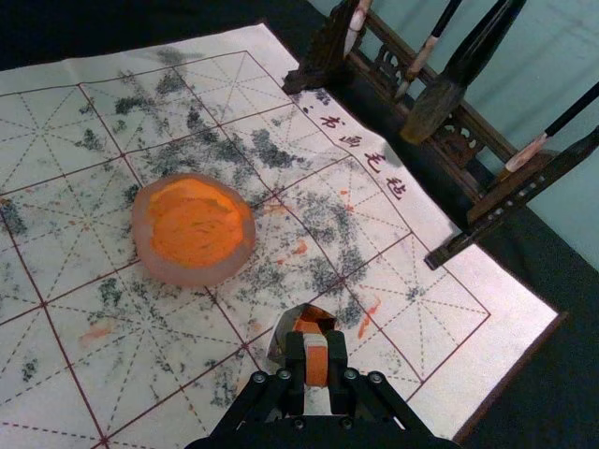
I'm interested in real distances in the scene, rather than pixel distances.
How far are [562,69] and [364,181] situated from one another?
0.215 m

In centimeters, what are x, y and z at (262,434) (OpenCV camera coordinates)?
(-0.9, 5.6, 9.7)

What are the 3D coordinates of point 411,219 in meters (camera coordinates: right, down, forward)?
(0.113, -0.005, 0.364)

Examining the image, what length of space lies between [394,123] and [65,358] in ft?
1.283

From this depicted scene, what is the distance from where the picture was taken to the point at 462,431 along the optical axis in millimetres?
266

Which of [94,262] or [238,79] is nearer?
[94,262]

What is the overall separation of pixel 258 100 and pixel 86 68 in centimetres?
17.6

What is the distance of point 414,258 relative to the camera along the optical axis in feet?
1.119

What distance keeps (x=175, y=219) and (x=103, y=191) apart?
0.229 feet

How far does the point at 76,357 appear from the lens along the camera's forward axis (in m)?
0.233

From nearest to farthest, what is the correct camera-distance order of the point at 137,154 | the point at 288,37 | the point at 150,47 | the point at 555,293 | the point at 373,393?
1. the point at 373,393
2. the point at 137,154
3. the point at 555,293
4. the point at 150,47
5. the point at 288,37

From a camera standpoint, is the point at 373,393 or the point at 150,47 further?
the point at 150,47

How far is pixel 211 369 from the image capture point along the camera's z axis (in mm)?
249

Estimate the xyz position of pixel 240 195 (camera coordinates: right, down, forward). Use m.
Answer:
(-0.052, -0.027, 0.334)

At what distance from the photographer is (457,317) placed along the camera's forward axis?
1.041 feet

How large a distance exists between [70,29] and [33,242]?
0.261m

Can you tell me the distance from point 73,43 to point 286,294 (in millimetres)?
345

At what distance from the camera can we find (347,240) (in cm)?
33.1

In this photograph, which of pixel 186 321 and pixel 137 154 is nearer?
pixel 186 321

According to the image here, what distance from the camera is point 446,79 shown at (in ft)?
0.945

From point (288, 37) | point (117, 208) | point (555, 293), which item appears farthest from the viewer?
point (288, 37)

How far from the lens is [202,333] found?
26.1cm

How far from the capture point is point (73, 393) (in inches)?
8.77
